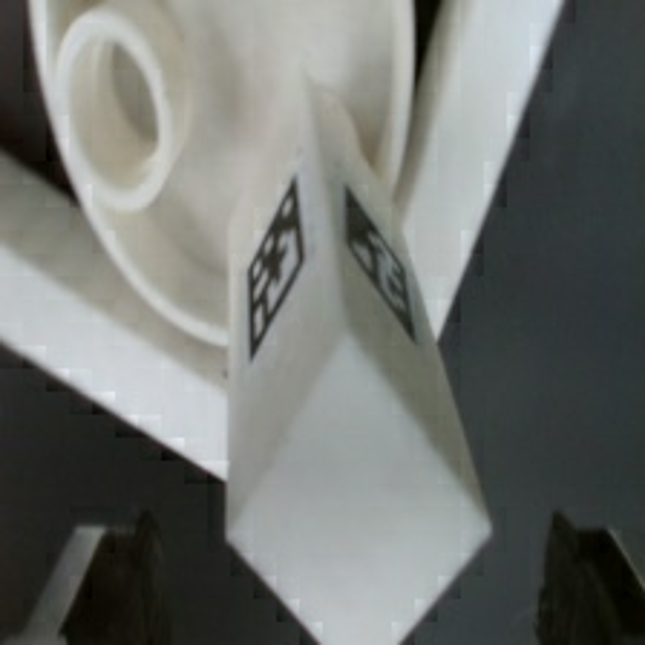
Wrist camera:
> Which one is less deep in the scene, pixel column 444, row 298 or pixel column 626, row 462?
The nearer to the camera, of pixel column 444, row 298 and pixel column 626, row 462, is pixel column 444, row 298.
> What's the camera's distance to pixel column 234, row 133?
The camera is separated from pixel column 234, row 133 by 153 mm.
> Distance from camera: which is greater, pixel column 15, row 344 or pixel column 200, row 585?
For pixel column 15, row 344 versus pixel column 200, row 585, the deeper object is pixel column 200, row 585.
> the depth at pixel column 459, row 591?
The z-distance from the camera to pixel column 459, row 591 is 214 mm.
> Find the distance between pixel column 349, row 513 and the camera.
The depth of pixel column 349, row 513 is 85 mm.
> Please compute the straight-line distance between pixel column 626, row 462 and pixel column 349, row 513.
From pixel column 626, row 462 to pixel column 349, row 513 it is 161 mm.
